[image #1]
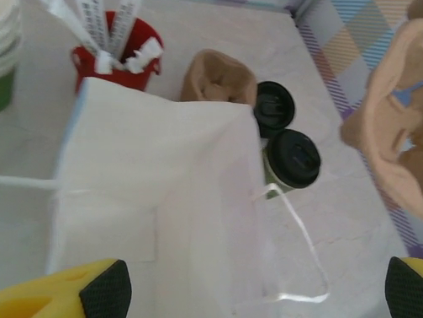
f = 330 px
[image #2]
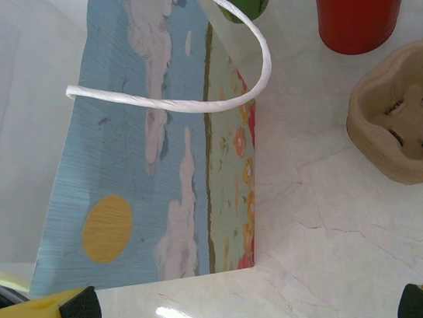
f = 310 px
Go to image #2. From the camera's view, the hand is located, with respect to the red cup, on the left.
